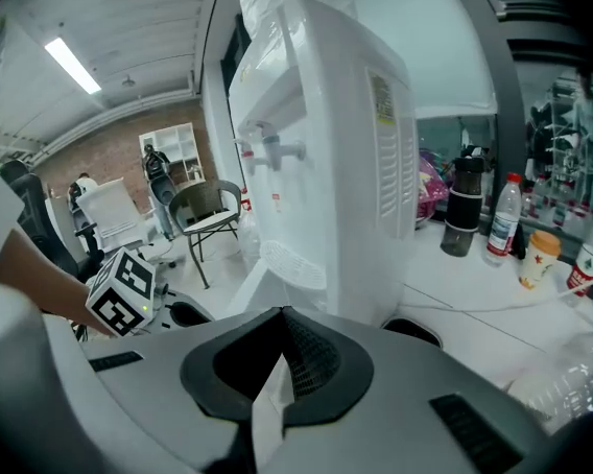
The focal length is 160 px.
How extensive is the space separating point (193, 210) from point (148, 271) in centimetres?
121.6

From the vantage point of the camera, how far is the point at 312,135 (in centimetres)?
14.1

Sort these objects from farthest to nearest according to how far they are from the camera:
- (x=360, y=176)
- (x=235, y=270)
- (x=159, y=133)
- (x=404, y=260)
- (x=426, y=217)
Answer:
(x=159, y=133)
(x=235, y=270)
(x=426, y=217)
(x=404, y=260)
(x=360, y=176)

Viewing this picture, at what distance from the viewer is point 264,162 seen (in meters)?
0.298

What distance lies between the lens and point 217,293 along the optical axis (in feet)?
3.124

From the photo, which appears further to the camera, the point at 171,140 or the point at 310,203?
the point at 171,140

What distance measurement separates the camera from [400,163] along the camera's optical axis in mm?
218

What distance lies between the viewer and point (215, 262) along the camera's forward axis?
4.204 ft

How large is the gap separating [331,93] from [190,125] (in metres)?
3.440

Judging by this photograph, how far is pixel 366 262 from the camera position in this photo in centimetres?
22.9

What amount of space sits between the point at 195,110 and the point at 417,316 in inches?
156.85

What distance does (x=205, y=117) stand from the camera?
228.4cm

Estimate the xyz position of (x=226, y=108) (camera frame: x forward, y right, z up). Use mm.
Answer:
(1770, -1021, 1893)

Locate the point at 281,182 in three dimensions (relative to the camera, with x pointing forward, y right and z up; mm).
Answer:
(295, -29, 107)

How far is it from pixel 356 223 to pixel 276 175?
19.4cm

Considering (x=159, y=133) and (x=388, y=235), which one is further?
(x=159, y=133)

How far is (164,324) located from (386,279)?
39.3cm

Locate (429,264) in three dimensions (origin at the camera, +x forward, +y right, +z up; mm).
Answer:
(357, 360, -78)

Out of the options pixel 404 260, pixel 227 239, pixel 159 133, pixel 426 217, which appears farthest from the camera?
pixel 159 133

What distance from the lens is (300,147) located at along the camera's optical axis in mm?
207

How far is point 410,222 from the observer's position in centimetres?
30.2

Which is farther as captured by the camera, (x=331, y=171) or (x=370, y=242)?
(x=370, y=242)

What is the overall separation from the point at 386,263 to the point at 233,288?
96.6cm
